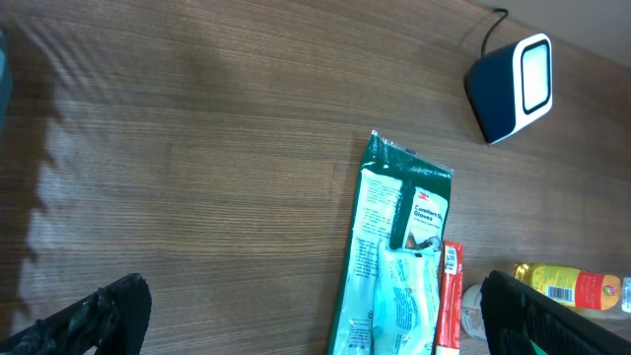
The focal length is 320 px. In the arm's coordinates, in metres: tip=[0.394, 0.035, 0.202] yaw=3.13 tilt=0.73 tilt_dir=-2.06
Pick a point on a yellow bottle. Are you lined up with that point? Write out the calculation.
Yellow bottle: at (588, 291)
Going straight down, the gripper lands at: (224, 254)
Gap right in the picture ~ 0.399 m
Gap up in the picture ~ -0.041 m
Picture right, in the arm's axes = (cos(yaw), sin(yaw)) = (cos(3.13), sin(3.13)) = (-1.000, 0.012)
Picture up, in the arm's axes = (-sin(yaw), cos(yaw)) = (-0.012, -1.000)
Move = gap right * picture right + gap up * picture up = 0.399 * (-1.000, 0.012) + (-0.041) * (-0.012, -1.000) = (-0.399, 0.046) m
New position = tip + move = (0.394, 0.035) + (-0.399, 0.046) = (-0.005, 0.081) m
Distance to move = sqrt((-0.399)**2 + 0.046**2) = 0.402 m
Lined up (within 0.02 m)? 0.402 >= 0.02, so no
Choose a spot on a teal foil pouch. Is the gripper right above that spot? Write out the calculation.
Teal foil pouch: at (404, 183)
Going straight down, the gripper lands at: (224, 254)
Gap right in the picture ~ 0.196 m
Gap up in the picture ~ 0.079 m
Picture right, in the arm's axes = (cos(yaw), sin(yaw)) = (cos(3.13), sin(3.13)) = (-1.000, 0.012)
Picture up, in the arm's axes = (-sin(yaw), cos(yaw)) = (-0.012, -1.000)
Move = gap right * picture right + gap up * picture up = 0.196 * (-1.000, 0.012) + 0.079 * (-0.012, -1.000) = (-0.197, -0.077) m
New position = tip + move = (0.394, 0.035) + (-0.197, -0.077) = (0.197, -0.042) m
Distance to move = sqrt((-0.197)**2 + (-0.077)**2) = 0.212 m
Lined up (within 0.02 m)? 0.212 >= 0.02, so no
